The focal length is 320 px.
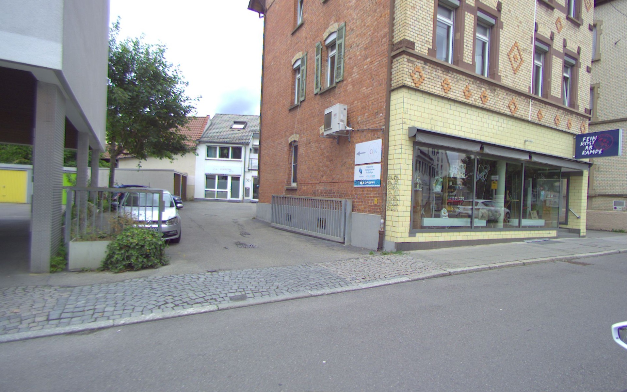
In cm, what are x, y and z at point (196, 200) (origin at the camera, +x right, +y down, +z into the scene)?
(-1036, 14, 2779)

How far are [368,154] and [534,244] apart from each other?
18.9 ft

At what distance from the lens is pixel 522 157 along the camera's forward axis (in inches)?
426

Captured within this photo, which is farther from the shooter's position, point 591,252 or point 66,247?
point 591,252

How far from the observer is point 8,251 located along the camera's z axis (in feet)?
21.5

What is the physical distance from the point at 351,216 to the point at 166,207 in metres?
5.30

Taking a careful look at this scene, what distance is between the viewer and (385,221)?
843cm

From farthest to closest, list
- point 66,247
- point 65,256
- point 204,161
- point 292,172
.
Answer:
point 204,161 → point 292,172 → point 65,256 → point 66,247

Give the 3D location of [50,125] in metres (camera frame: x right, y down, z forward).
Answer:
(-4.55, -1.20, 5.51)

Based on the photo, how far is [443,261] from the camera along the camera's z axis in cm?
687

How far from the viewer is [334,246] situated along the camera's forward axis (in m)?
9.02

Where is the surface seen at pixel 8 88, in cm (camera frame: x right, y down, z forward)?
(-589, -202, 615)

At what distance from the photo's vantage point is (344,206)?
31.7 ft

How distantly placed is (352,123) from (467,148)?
3.46m

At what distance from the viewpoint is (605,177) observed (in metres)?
17.0

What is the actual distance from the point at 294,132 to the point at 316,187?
9.61 ft

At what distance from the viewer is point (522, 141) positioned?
1092 cm

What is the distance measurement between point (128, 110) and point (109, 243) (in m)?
15.3

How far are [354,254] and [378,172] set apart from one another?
2.41m

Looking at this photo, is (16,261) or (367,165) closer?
(16,261)

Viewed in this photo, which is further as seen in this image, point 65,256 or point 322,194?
point 322,194

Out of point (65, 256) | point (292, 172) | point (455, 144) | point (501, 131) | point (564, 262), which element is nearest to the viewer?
point (65, 256)

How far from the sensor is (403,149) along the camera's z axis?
8126 mm
